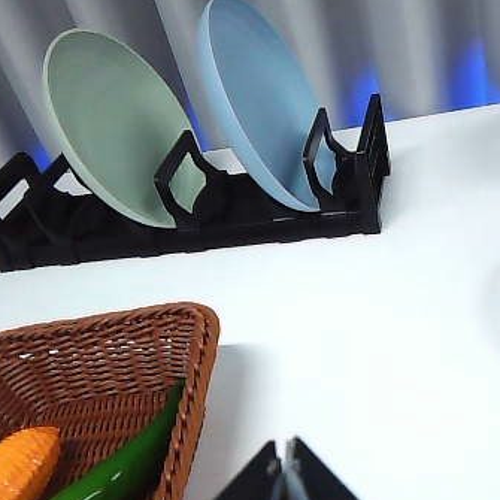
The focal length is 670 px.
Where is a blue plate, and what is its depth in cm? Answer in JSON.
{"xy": [251, 97], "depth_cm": 60.2}
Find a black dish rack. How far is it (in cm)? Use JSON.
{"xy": [175, 209], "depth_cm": 63.2}
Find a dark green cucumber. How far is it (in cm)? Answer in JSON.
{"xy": [96, 494], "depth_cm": 38.1}
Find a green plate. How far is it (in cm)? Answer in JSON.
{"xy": [111, 121], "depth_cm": 64.9}
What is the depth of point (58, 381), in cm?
49.8
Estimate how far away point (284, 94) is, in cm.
64.7
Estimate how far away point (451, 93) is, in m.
0.76
